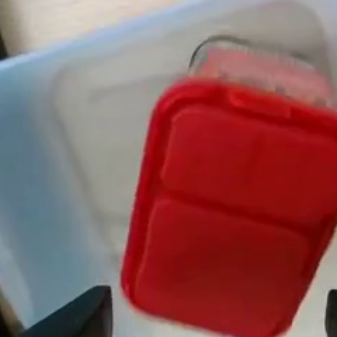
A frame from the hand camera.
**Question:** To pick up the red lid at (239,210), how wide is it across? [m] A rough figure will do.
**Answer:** 0.05 m

